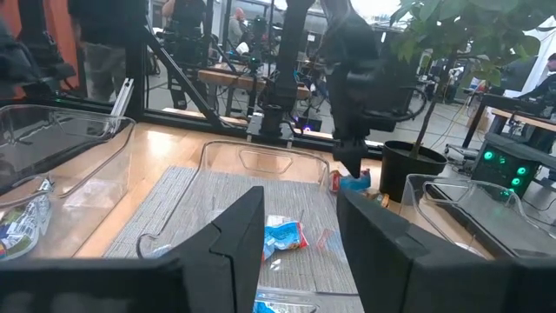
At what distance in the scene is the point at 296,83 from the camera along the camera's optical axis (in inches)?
27.75

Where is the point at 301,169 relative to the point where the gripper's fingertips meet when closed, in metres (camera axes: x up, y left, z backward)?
(-0.011, -0.046, -0.519)

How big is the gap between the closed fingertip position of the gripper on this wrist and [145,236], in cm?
28.9

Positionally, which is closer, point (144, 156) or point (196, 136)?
point (144, 156)

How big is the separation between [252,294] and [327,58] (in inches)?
18.60

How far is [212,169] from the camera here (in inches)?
21.66

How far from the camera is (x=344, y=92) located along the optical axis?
0.462 m

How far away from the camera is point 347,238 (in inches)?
3.70

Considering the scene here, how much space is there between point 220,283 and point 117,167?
0.388m

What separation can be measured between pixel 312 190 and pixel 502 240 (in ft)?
1.054

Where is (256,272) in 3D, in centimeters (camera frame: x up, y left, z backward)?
(-3.6, 0.6, -8.7)

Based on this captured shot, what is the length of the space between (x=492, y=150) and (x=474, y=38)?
10.626 feet

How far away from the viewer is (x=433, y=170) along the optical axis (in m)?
0.516

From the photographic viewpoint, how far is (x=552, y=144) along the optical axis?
110.96 inches

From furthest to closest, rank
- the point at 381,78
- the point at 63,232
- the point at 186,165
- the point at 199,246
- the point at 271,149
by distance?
the point at 271,149 → the point at 186,165 → the point at 381,78 → the point at 63,232 → the point at 199,246

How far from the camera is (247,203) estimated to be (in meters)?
0.088

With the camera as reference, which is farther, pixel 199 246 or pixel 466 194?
pixel 466 194

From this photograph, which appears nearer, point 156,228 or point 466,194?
point 156,228

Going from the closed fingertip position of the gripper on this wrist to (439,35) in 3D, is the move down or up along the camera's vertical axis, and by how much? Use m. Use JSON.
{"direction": "up", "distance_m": 0.197}

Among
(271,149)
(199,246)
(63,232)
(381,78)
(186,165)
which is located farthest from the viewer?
(271,149)

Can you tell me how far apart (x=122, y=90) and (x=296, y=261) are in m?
0.598

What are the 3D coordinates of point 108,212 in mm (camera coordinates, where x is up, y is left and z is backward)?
(-74, 221, -366)

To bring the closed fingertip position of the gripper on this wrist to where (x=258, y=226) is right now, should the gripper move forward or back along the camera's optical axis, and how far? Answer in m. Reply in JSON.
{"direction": "back", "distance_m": 0.024}

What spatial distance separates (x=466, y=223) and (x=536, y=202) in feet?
10.241

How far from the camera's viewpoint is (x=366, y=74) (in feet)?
1.414

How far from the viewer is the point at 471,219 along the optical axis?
1.661 feet

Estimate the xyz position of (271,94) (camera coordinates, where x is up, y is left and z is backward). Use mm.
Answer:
(154, 12, -706)
